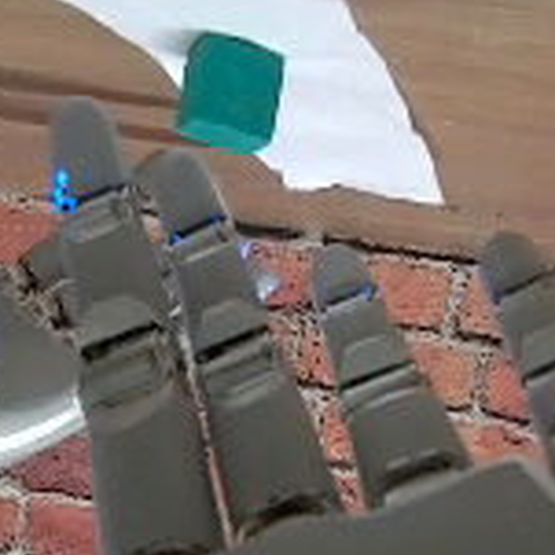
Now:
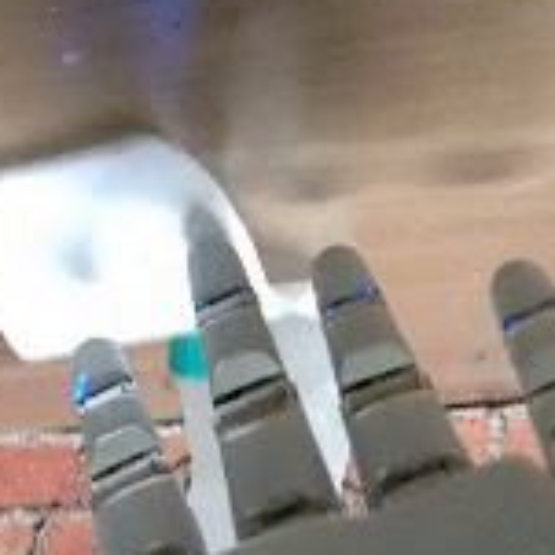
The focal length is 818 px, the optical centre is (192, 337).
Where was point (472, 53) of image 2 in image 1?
out of view
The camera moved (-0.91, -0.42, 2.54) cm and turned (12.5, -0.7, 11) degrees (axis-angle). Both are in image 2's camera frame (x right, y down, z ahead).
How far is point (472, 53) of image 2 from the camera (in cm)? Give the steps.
Same point in image 1: out of view, so can't triangulate
Depth ≈ 13.2 cm
